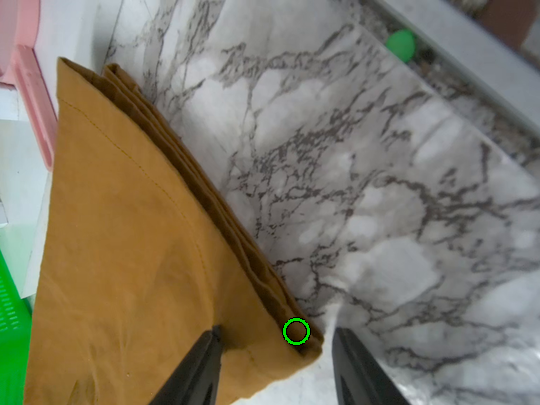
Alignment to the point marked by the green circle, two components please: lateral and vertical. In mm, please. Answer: 5 mm to the right / 7 mm up
